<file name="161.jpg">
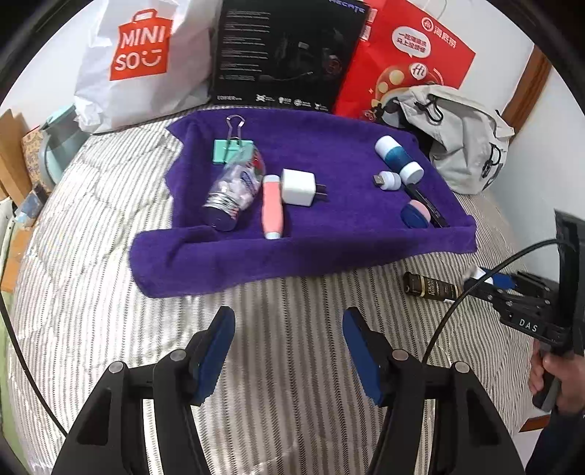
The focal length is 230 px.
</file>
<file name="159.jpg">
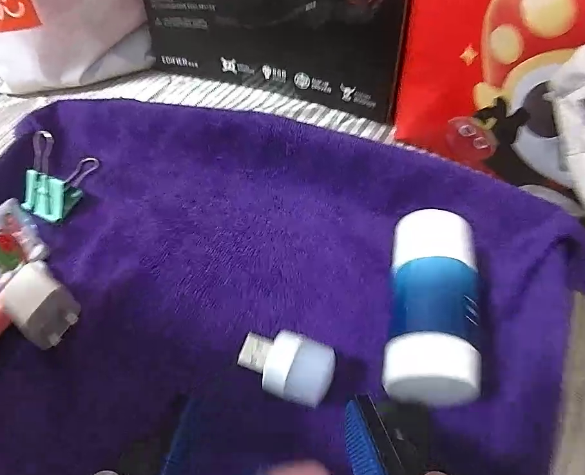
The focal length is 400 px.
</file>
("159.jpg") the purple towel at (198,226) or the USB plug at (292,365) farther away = purple towel
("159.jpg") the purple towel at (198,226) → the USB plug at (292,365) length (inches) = 3.9
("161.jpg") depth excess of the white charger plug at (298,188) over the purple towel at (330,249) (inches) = 1.2
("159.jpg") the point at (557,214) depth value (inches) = 6.3
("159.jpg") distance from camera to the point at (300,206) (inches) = 8.2
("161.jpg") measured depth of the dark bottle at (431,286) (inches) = 7.4
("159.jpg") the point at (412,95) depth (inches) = 9.1
